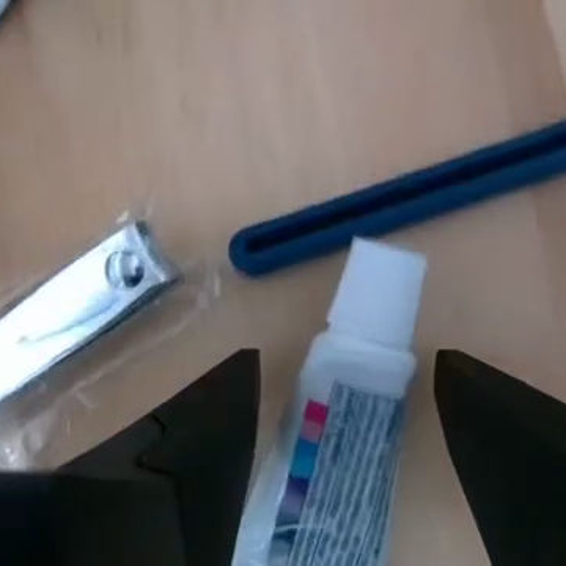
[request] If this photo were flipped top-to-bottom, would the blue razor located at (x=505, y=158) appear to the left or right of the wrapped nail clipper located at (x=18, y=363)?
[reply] Right
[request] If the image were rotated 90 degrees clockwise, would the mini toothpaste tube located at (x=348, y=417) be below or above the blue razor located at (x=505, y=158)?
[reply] Above
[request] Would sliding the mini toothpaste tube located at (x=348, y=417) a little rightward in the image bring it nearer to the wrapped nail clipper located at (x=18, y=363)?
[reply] No
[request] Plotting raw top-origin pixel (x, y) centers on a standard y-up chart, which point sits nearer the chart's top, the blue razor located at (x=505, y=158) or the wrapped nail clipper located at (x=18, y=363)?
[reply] The wrapped nail clipper
